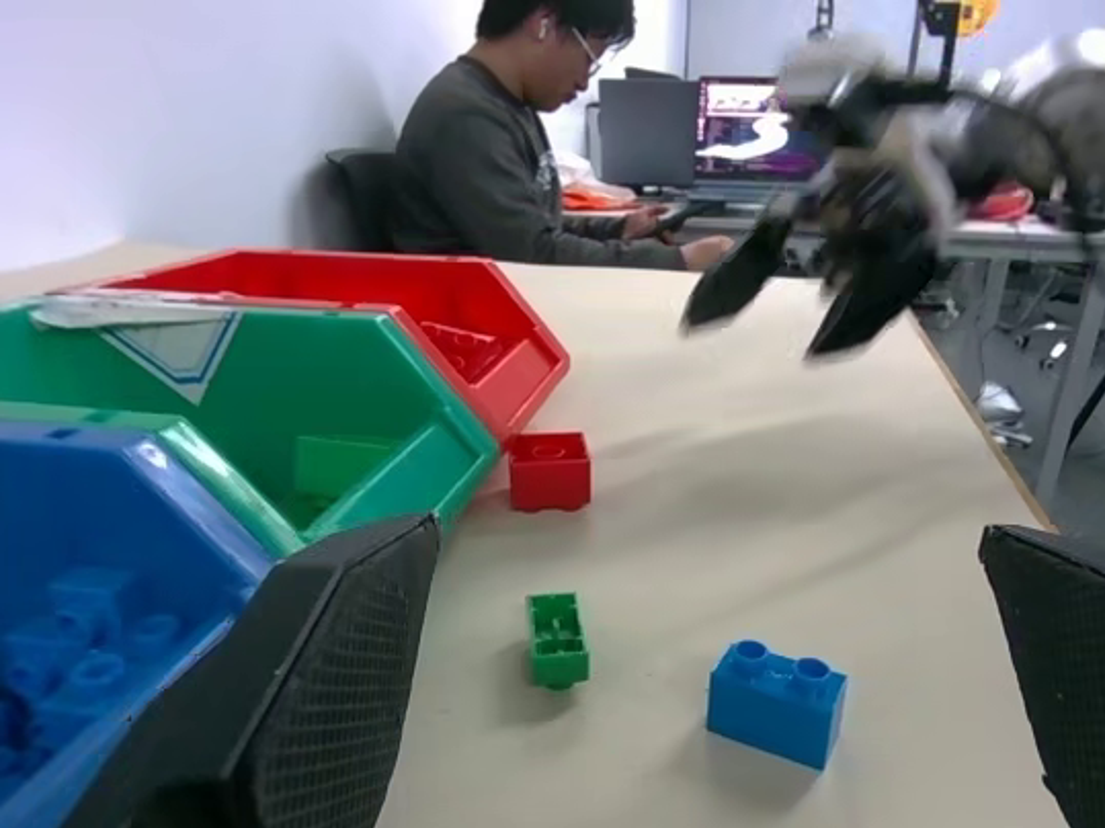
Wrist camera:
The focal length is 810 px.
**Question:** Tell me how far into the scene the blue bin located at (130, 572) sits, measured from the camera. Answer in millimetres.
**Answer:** 182 millimetres.

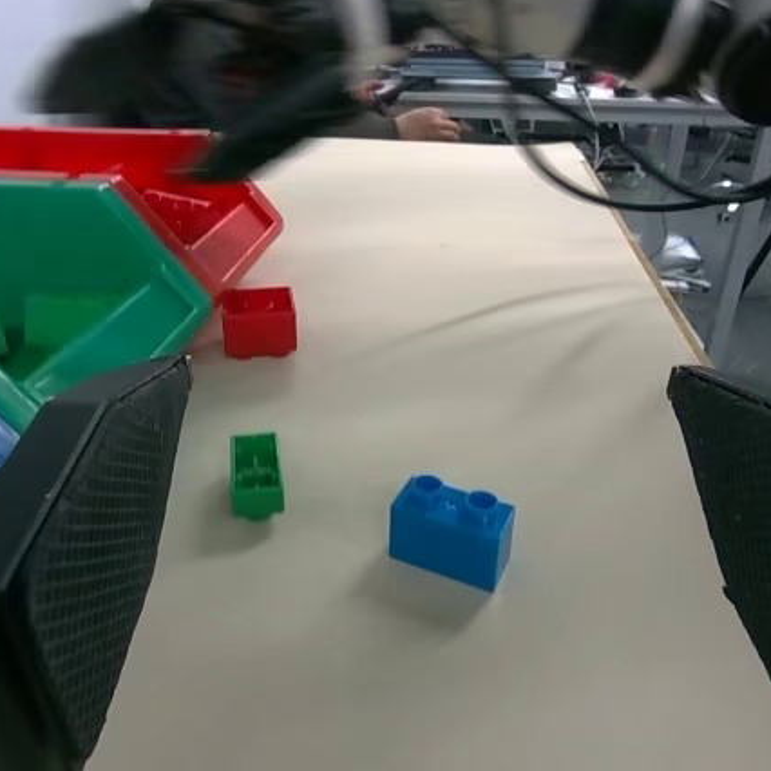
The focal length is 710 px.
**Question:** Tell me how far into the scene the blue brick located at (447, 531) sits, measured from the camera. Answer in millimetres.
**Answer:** 201 millimetres.

